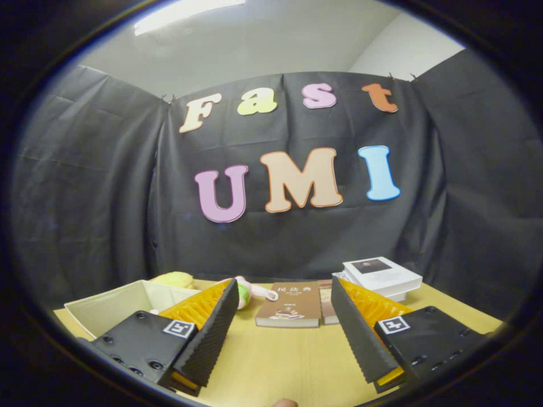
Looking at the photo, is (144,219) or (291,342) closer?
(291,342)

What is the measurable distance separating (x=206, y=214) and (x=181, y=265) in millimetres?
392

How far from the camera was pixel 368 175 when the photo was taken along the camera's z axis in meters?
0.836

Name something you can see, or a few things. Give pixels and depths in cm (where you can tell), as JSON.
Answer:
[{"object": "top cover", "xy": [381, 276], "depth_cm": 42.6}, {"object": "small green-and-pink plush toy", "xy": [251, 291], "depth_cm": 51.5}, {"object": "pale wooden counter", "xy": [271, 367]}, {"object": "brown-covered paperback book", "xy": [291, 305], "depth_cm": 45.2}]

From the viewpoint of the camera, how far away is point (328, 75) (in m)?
0.924

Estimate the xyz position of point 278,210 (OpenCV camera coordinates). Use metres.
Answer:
(0.031, 0.039, 0.902)

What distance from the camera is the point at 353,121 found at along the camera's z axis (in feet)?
2.860

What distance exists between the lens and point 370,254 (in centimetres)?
79.3

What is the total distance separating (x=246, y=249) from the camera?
91.0cm

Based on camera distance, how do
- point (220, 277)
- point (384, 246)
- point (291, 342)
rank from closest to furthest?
point (291, 342)
point (384, 246)
point (220, 277)

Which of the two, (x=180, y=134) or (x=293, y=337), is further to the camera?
(x=180, y=134)

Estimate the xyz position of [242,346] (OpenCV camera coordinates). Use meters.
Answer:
(-0.079, 0.381, 0.304)

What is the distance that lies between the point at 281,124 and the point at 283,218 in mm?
586

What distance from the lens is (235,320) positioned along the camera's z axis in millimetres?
426

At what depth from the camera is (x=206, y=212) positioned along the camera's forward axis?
0.964m

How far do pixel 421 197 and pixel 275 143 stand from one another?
2.847 feet

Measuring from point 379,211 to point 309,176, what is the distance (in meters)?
0.409

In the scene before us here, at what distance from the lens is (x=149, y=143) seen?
1022 millimetres
